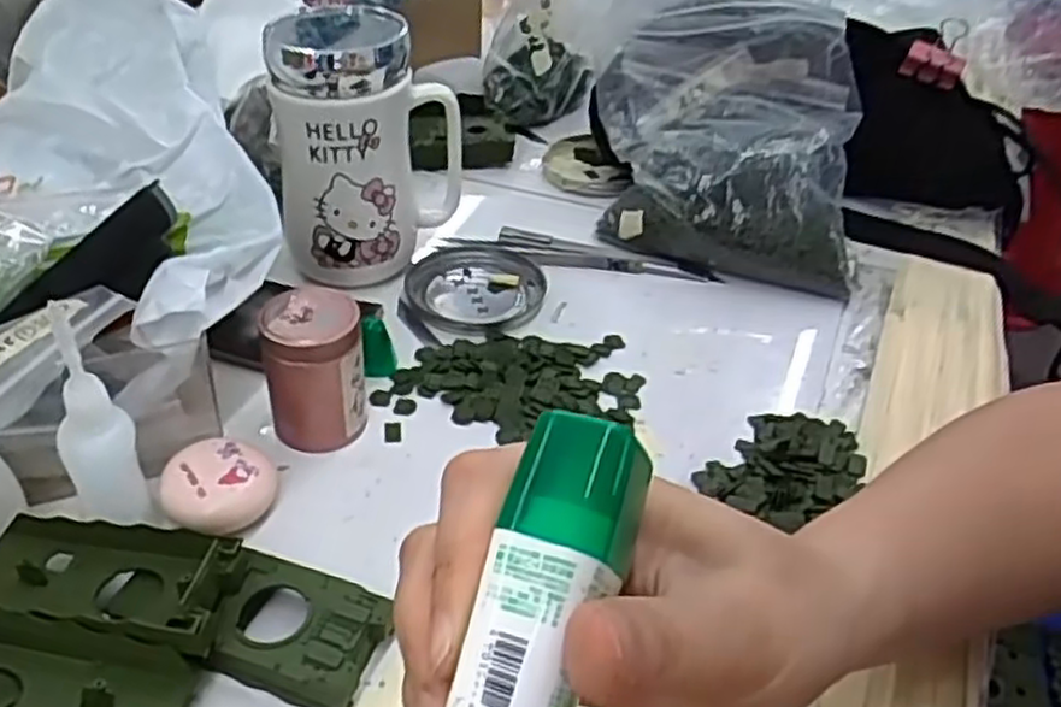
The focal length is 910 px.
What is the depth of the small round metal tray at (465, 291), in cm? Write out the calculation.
Opposite edges: (402, 284), (545, 295)
Physical span ≈ 8.2 cm
Apparent span = sqrt((545 - 402)^2 + (295 - 284)^2) = 143 px
Depth = focal length * physical span / apparent span = 910 * 8.2 / 143 = 52.2 cm
